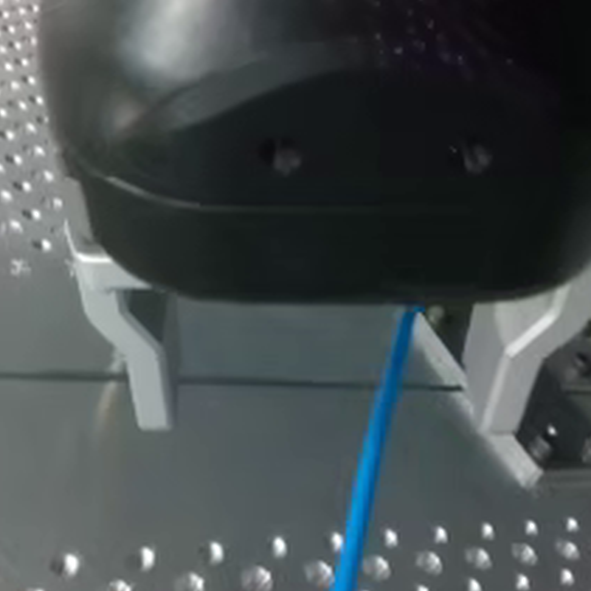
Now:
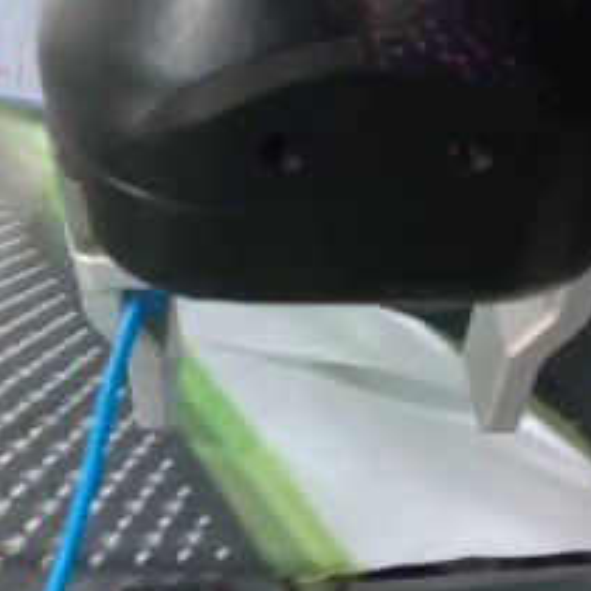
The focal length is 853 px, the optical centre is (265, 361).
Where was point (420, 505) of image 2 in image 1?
out of view
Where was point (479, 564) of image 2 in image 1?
out of view
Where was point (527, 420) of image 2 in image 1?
out of view
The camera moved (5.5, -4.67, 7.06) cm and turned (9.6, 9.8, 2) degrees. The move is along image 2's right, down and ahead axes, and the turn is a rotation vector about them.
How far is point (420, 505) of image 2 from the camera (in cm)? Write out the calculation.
Match in image 1: out of view, so can't triangulate
Estimated depth ≈ 48.9 cm
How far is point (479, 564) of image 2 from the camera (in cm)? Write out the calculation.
Match in image 1: out of view, so can't triangulate
Estimated depth ≈ 46.1 cm
